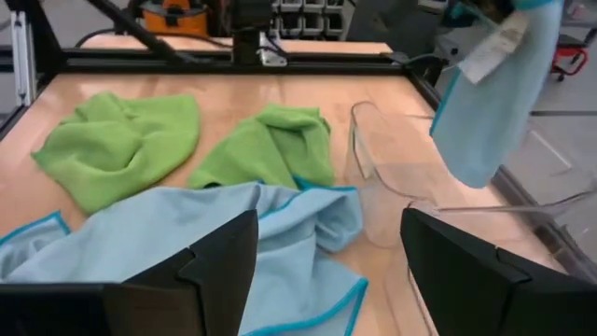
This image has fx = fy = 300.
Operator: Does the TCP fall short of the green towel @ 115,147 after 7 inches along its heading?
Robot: yes
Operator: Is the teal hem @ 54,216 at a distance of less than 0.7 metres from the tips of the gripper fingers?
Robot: yes
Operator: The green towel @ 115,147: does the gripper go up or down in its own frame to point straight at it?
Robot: down
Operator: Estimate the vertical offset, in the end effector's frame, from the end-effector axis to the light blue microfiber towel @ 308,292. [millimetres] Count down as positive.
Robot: 163
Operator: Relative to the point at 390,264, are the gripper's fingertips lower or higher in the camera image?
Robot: higher
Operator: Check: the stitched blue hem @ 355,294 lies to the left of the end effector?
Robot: no
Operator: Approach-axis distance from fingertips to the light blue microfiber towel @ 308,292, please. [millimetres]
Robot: 141
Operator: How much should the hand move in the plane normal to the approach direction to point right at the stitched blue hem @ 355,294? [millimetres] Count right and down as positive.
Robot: (47, 173)
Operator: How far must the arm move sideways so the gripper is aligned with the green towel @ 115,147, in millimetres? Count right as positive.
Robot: -243
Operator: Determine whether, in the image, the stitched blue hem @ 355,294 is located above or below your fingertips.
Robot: below
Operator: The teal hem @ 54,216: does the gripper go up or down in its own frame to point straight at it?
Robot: down
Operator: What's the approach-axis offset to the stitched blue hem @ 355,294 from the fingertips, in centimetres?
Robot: 14.9
